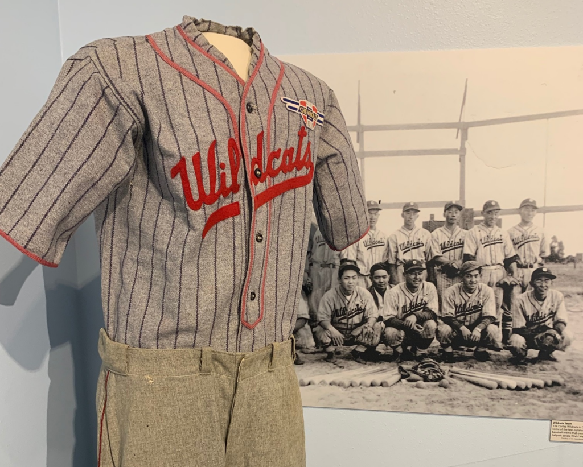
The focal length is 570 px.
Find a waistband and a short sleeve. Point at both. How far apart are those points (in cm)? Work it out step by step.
Waistband: at (192, 359), depth ≈ 91.7 cm
Short sleeve: at (338, 182), depth ≈ 110.4 cm
Gap in the image plane ≈ 39.1 cm
Depth gap = 110.4 - 91.7 = 18.7 cm
Total distance = sqrt(gap in the image plane^2 + depth gap^2) = sqrt(39.1^2 + 18.7^2) = 43.3 cm
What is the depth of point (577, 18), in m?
1.200
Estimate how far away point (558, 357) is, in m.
1.257
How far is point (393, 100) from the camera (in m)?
1.240
